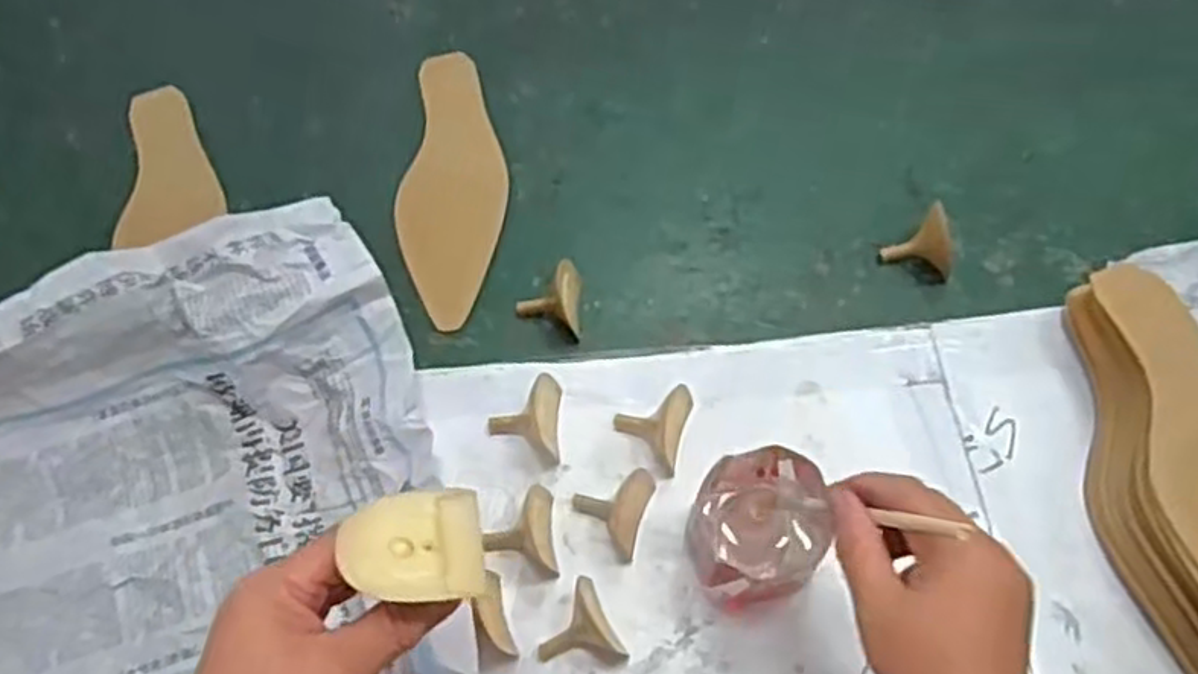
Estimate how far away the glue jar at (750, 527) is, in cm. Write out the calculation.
Endpoints: (759, 447), (759, 604)
True size ≈ 8.5 cm
Apparent size = 604 − 447 = 157 px
Focal length ≈ 990 px
Distance = focal length × true size ÷ apparent size = 990 × 8.5 ÷ 157 = 53.6 cm
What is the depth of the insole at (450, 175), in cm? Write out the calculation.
Endpoints: (474, 61), (427, 315)
True size ≈ 19.0 cm
Apparent size = √((474 − 427)² + (315 − 61)²) = 258 px
Distance = focal length × true size ÷ apparent size = 990 × 19.0 ÷ 258 = 72.9 cm
